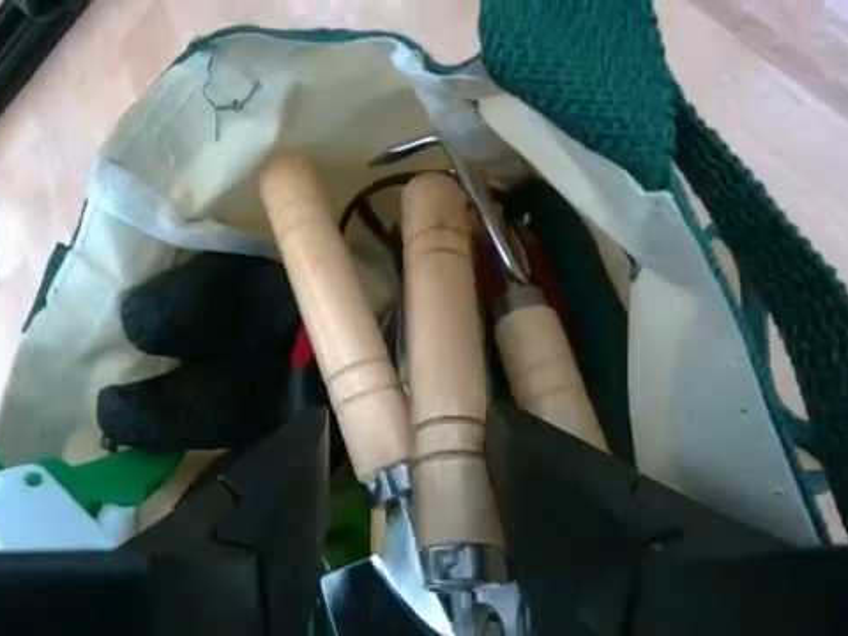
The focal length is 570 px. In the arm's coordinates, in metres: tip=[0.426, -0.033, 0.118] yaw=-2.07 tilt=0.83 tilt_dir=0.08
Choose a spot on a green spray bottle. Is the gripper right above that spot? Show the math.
Green spray bottle: at (11, 486)
Going straight down, the gripper lands at: (415, 427)
Error right in the image: about -0.075 m
Error up in the image: about -0.011 m
Image right, in the arm's axes = (cos(yaw), sin(yaw)) = (cos(-2.07), sin(-2.07)) = (-0.479, -0.878)
Image up, in the arm's axes = (-sin(yaw), cos(yaw)) = (0.878, -0.479)
Move = error right * image right + error up * image up = -0.075 * (-0.479, -0.878) + (-0.011) * (0.878, -0.479) = (0.026, 0.071) m
New position = tip + move = (0.426, -0.033) + (0.026, 0.071) = (0.452, 0.038) m
Length of the move = sqrt(0.026^2 + 0.071^2) = 0.076 m
Lined up (within 0.02 m)? 0.076 >= 0.02, so no
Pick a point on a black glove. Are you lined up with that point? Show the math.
Black glove: at (204, 354)
Going straight down, the gripper lands at: (415, 427)
Error right in the image: about -0.065 m
Error up in the image: about 0.026 m
Image right, in the arm's axes = (cos(yaw), sin(yaw)) = (cos(-2.07), sin(-2.07)) = (-0.479, -0.878)
Image up, in the arm's axes = (-sin(yaw), cos(yaw)) = (0.878, -0.479)
Move = error right * image right + error up * image up = -0.065 * (-0.479, -0.878) + 0.026 * (0.878, -0.479) = (0.054, 0.045) m
New position = tip + move = (0.426, -0.033) + (0.054, 0.045) = (0.480, 0.012) m
Length of the move = sqrt(0.054^2 + 0.045^2) = 0.070 m
Lined up (within 0.02 m)? 0.070 >= 0.02, so no
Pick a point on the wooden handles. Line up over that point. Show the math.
Wooden handles: at (380, 354)
Going straight down, the gripper lands at: (415, 427)
Error right in the image: about -0.010 m
Error up in the image: about 0.018 m
Image right, in the arm's axes = (cos(yaw), sin(yaw)) = (cos(-2.07), sin(-2.07)) = (-0.479, -0.878)
Image up, in the arm's axes = (-sin(yaw), cos(yaw)) = (0.878, -0.479)
Move = error right * image right + error up * image up = -0.010 * (-0.479, -0.878) + 0.018 * (0.878, -0.479) = (0.021, 0.000) m
New position = tip + move = (0.426, -0.033) + (0.021, 0.000) = (0.447, -0.033) m
Length of the move = sqrt(0.021^2 + 0.000^2) = 0.021 m
Already lined up (within 0.02 m)? 0.021 >= 0.02, so no
